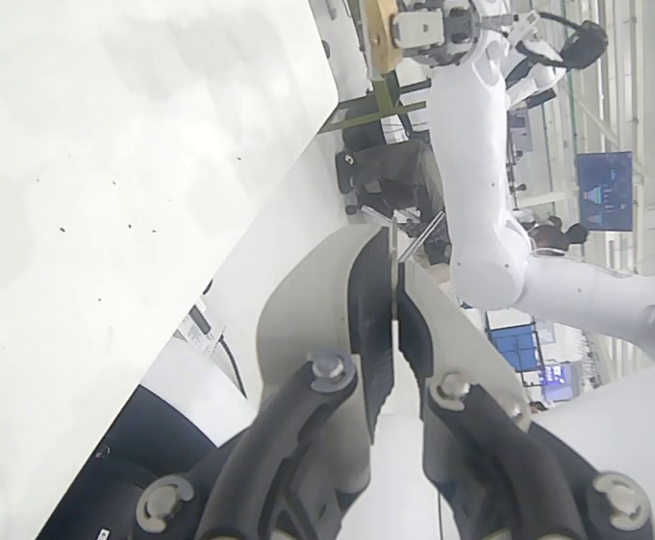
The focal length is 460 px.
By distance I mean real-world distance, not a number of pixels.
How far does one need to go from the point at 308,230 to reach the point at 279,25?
5.004 feet

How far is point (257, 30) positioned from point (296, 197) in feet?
4.992

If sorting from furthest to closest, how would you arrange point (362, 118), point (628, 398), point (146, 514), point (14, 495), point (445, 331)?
point (362, 118) → point (628, 398) → point (14, 495) → point (445, 331) → point (146, 514)

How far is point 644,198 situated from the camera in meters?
4.832

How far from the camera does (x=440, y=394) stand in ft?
0.300

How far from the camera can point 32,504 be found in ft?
0.771

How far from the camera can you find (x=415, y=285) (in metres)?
0.120

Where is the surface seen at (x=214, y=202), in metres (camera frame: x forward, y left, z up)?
(0.410, 0.095, 0.057)

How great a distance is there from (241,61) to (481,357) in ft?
1.561

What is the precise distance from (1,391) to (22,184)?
10.4 cm

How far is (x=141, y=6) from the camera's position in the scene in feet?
1.198

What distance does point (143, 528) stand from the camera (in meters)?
0.075

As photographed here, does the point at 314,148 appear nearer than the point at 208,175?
No

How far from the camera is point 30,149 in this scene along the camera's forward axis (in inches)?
10.50

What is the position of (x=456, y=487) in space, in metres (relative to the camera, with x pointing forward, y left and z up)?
(0.088, -0.025, -0.044)

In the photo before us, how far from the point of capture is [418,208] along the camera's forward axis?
251.1 cm

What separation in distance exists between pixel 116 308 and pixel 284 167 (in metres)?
0.288

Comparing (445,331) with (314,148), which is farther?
(314,148)

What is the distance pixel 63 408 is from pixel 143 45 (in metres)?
0.258

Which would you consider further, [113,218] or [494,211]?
[494,211]

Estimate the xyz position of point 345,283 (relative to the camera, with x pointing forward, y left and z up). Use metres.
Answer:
(0.111, -0.004, -0.003)

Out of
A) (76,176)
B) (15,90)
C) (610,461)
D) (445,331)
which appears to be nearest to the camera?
(445,331)

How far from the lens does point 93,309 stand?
11.30 inches
